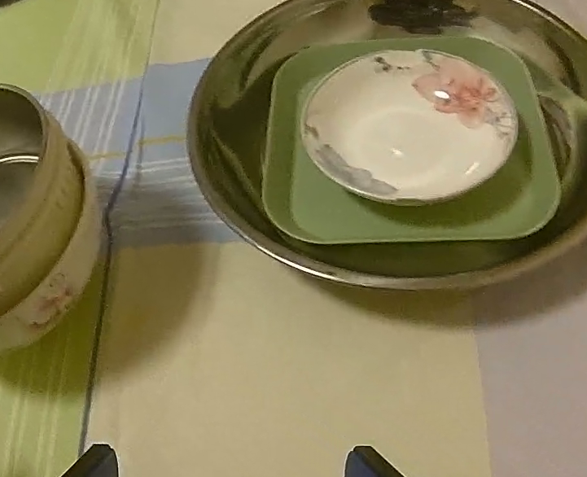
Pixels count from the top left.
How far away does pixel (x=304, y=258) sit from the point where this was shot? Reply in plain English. Pixel (x=304, y=258) sits 9in from the camera.
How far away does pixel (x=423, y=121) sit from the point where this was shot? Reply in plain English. Pixel (x=423, y=121) sits 12in from the camera.
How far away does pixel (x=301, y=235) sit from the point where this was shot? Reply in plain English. Pixel (x=301, y=235) sits 11in from the camera.
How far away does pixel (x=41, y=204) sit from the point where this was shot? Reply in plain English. Pixel (x=41, y=204) sits 8in from the camera.
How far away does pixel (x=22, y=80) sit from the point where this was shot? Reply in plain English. Pixel (x=22, y=80) sits 16in from the camera.
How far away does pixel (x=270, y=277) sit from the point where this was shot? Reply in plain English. Pixel (x=270, y=277) sits 11in from the camera.
